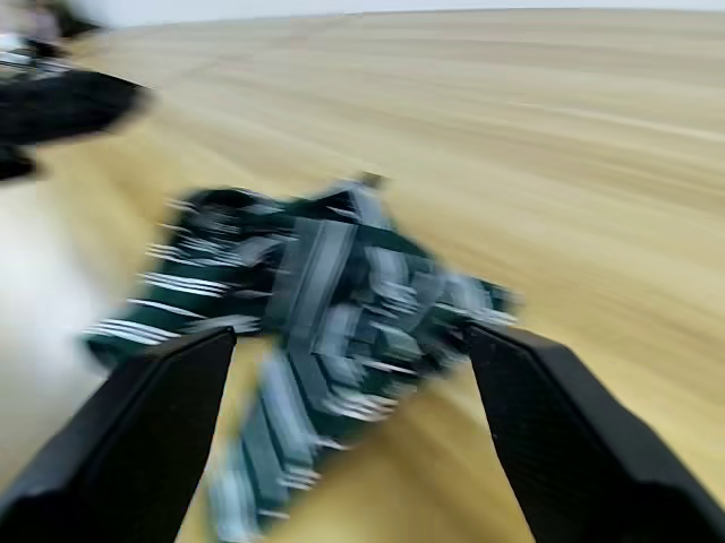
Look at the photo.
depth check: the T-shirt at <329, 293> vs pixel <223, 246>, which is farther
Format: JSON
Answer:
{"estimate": "pixel <223, 246>"}
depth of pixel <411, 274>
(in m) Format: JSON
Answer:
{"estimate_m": 0.158}
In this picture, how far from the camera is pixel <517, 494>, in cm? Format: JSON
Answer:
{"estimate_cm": 7.4}
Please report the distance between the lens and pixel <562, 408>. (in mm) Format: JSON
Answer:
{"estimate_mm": 60}
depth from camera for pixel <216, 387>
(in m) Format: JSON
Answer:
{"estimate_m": 0.090}
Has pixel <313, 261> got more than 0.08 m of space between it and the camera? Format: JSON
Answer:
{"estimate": true}
